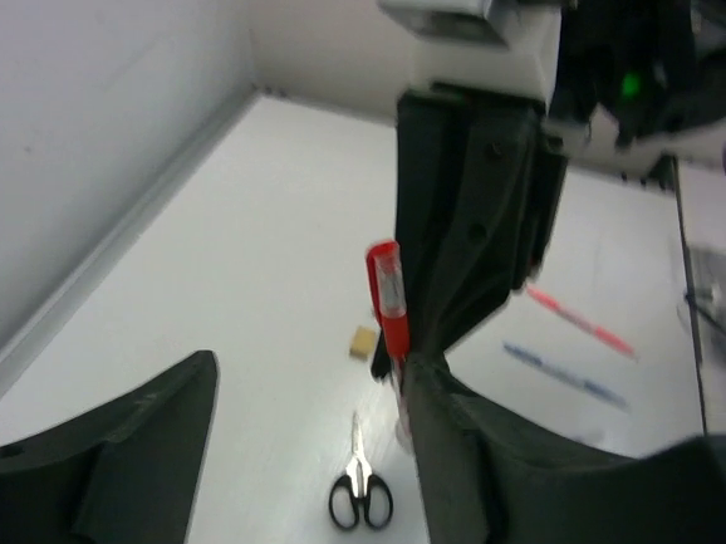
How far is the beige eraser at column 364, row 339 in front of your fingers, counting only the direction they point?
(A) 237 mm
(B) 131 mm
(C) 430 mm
(A) 237 mm
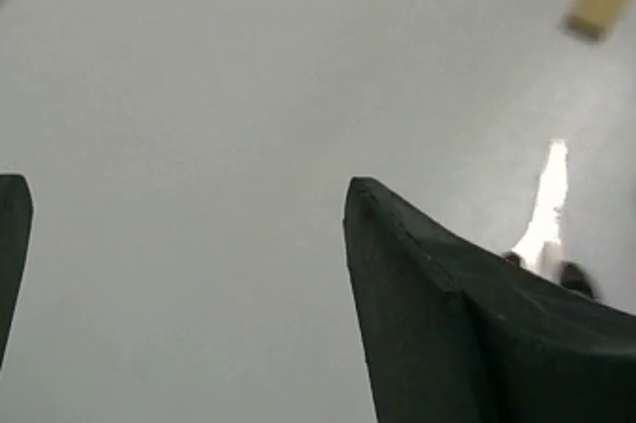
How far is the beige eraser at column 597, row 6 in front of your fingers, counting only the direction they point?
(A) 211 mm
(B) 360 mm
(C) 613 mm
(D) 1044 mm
(A) 211 mm
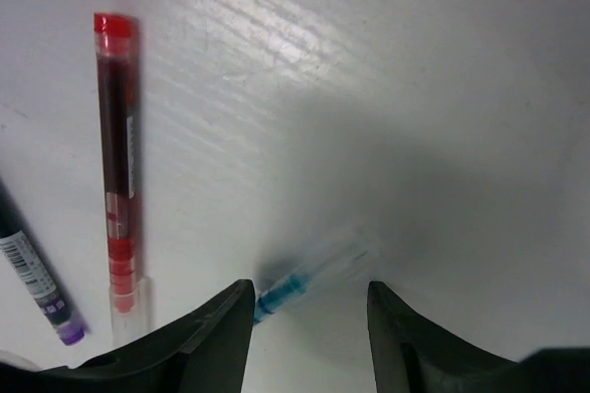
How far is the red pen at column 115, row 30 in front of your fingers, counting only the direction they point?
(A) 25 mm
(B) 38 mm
(B) 38 mm
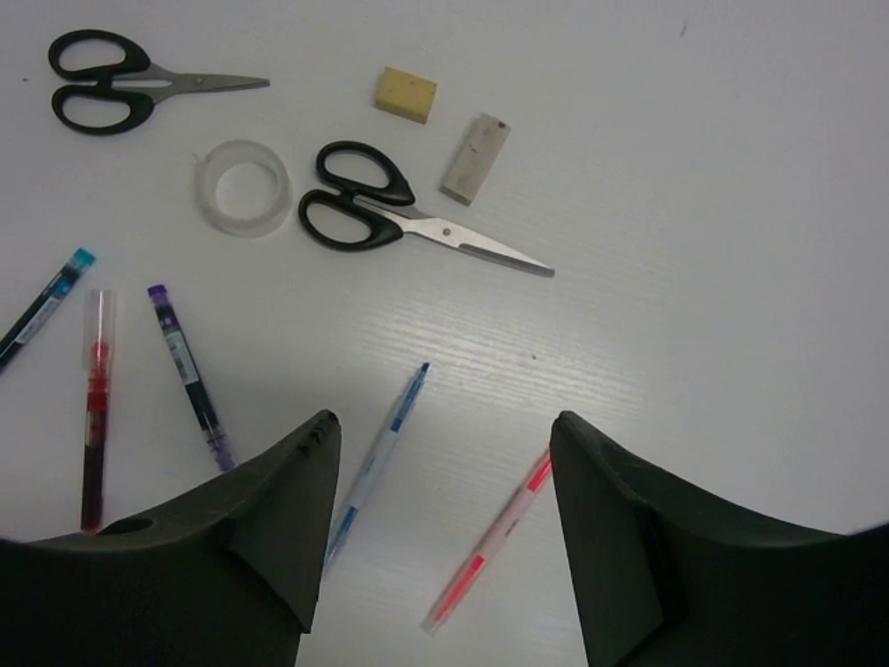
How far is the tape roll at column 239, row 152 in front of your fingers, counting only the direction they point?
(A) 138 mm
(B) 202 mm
(B) 202 mm
